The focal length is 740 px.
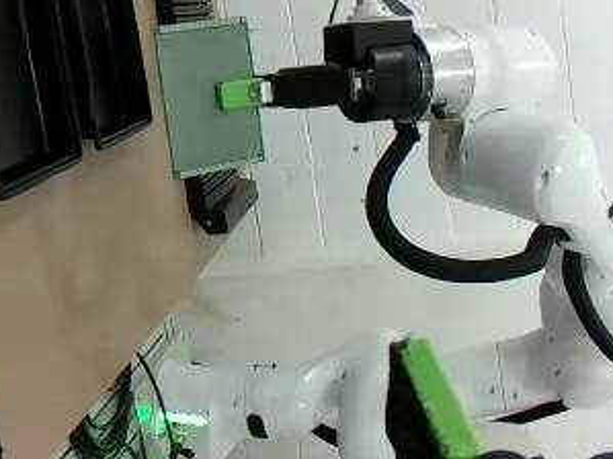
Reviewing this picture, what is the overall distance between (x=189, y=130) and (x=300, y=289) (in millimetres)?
1666

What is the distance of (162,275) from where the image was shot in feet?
2.75

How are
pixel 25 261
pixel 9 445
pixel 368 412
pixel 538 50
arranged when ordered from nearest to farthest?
pixel 9 445 → pixel 25 261 → pixel 538 50 → pixel 368 412

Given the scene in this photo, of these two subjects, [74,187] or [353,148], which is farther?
[353,148]

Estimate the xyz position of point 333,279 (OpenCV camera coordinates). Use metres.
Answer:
(0.080, 0.149, 2.184)

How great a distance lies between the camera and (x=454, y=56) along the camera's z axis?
2.090ft

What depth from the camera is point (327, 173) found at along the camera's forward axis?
216.1cm

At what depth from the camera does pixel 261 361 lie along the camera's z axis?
2.29m

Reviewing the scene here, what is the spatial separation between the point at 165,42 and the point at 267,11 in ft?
5.19

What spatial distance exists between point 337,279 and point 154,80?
139.1 centimetres

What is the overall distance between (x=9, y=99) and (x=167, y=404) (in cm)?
66.4

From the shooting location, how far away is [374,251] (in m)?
2.21

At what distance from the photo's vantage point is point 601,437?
7.386ft

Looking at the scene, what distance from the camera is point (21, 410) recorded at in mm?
539

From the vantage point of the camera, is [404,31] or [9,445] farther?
[404,31]

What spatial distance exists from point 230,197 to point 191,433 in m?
0.37

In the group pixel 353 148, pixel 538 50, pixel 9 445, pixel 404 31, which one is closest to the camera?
pixel 9 445

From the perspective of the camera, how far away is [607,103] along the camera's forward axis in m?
2.00

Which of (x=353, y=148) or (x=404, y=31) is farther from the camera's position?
(x=353, y=148)

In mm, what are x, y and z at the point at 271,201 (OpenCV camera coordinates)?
(-102, -81, 2209)

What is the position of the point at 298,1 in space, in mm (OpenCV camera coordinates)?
(-15, -645, 2037)

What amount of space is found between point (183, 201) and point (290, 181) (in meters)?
1.27

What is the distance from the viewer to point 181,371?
114.2 centimetres
